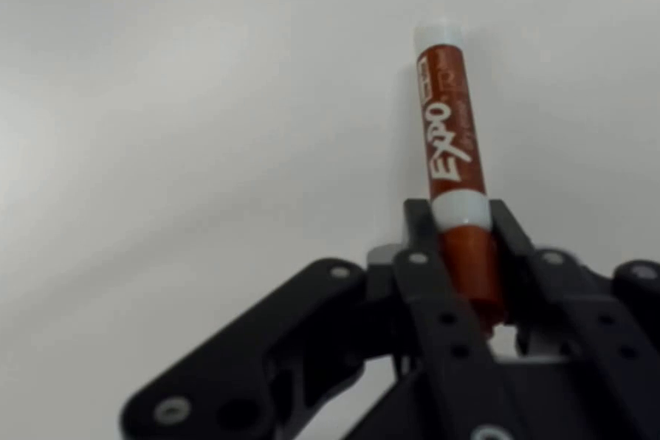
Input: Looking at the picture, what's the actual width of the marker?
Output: 1.6 centimeters
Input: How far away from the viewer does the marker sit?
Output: 16.9 centimeters
